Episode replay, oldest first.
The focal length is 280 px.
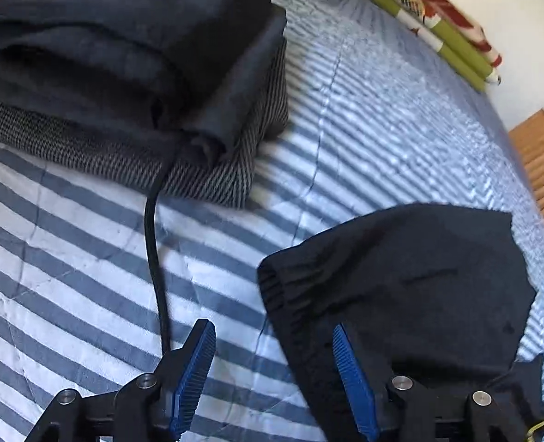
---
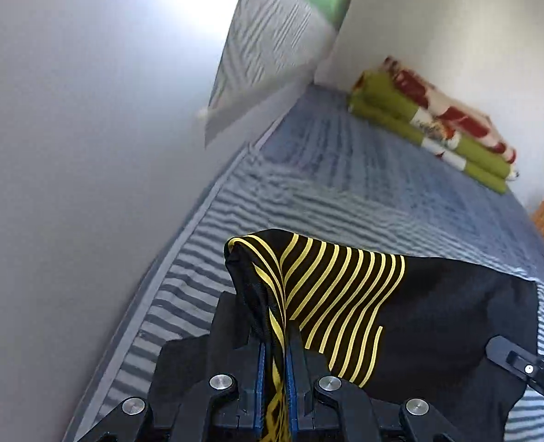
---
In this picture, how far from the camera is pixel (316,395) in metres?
Close to 0.068 m.
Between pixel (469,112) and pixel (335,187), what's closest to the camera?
It looks like pixel (335,187) is nearer.
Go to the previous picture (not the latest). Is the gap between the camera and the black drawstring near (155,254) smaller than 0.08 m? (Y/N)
N
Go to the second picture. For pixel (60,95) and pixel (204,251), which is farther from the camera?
Pixel (204,251) sits farther back.
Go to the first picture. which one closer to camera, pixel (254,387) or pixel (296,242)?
Pixel (254,387) is closer.
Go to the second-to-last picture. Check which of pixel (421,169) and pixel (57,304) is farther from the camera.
That's pixel (421,169).
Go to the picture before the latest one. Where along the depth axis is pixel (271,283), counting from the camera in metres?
Depth: 0.157 m.
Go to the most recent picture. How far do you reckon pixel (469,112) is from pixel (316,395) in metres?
Somewhere around 1.586 m.
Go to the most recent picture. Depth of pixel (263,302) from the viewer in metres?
Around 0.105 m.
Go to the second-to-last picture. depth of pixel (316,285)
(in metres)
It's 0.166 m away.
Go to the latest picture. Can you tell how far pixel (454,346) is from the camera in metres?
The depth is 0.175 m.
